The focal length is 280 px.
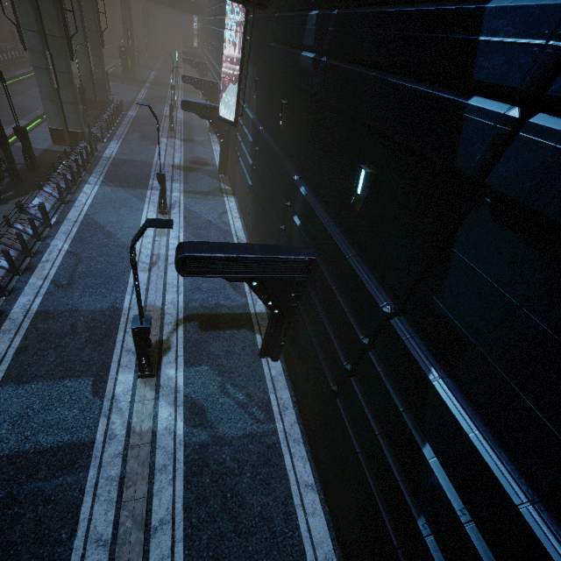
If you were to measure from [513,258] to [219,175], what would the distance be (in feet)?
75.2

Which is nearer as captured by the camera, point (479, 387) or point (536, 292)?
point (536, 292)

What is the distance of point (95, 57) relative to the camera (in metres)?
26.0

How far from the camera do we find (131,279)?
40.4ft

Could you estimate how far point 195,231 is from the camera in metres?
16.2

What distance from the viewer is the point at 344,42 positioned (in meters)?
6.35

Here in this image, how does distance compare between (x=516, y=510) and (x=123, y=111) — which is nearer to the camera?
(x=516, y=510)

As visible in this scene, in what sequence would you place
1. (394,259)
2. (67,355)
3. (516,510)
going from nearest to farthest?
(516,510) → (394,259) → (67,355)

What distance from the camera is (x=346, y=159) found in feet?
21.8

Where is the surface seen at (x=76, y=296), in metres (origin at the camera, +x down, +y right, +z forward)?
(0.64, -7.99, 11.00)

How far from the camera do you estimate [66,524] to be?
6.28m

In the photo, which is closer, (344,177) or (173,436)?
(344,177)

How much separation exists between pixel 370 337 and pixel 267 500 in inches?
212

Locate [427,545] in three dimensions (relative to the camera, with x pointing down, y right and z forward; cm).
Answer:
(397, 220, 420)

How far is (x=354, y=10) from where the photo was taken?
6.02 m

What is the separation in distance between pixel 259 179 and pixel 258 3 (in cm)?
703

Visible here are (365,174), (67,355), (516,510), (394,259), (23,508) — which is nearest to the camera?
(516,510)

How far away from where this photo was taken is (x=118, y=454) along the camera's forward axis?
7.48m

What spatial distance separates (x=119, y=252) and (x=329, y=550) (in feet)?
44.9

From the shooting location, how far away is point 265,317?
12297 mm

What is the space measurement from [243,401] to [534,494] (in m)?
7.54

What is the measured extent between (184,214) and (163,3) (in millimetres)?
55807

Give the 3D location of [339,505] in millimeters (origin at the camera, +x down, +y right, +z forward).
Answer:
(5583, 1469, 6965)
